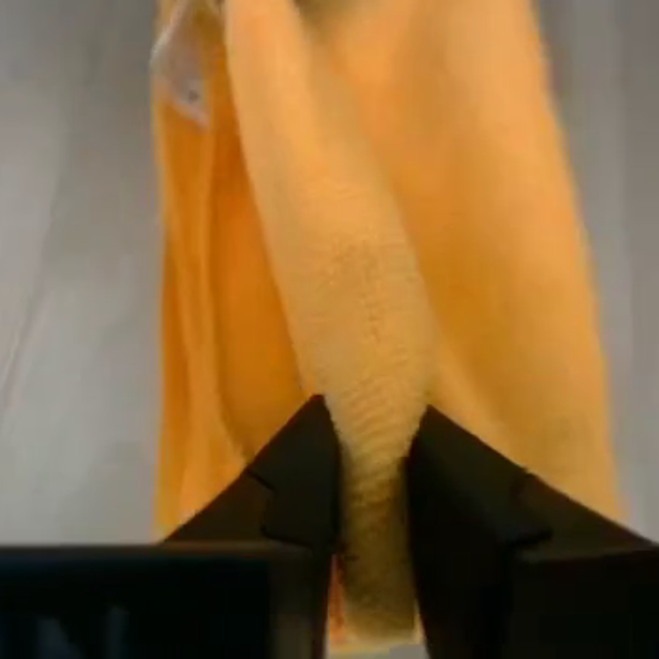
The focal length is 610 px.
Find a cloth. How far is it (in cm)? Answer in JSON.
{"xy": [377, 281], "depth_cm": 9.7}
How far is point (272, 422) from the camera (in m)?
0.111
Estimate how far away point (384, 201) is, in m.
0.106
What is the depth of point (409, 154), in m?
0.125
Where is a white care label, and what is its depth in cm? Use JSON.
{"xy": [176, 68], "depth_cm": 13.8}
